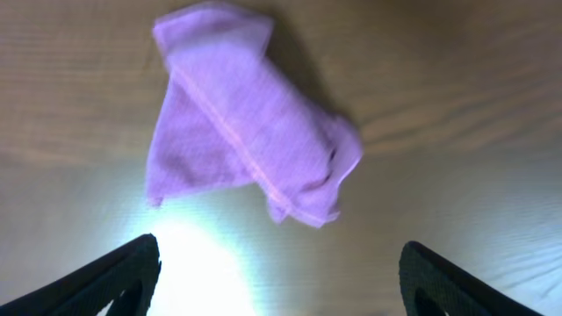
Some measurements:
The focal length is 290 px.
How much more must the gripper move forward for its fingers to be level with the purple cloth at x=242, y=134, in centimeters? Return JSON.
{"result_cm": 17.3}

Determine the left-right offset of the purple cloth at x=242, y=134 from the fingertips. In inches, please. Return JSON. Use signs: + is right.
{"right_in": -1.3}

